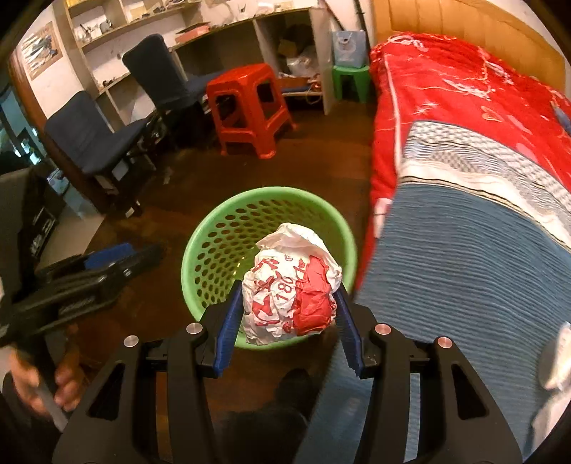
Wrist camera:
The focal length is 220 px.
Point (252, 280) appears at a camera distance of 104 mm.
Between point (196, 270) and point (134, 129), the distance is 1078 mm.
As the crow flies, point (252, 280) to point (383, 53) is 1160 mm.
The scene depth at point (428, 285) is 157 mm.
Measured from the camera, point (337, 196) is 900 mm away.
distance from point (163, 216) to point (428, 285) is roughly 1196 mm
Point (134, 129) has a depth from the camera of 898 mm.
Relative to the camera, point (196, 270) sits at a depth of 353 mm.
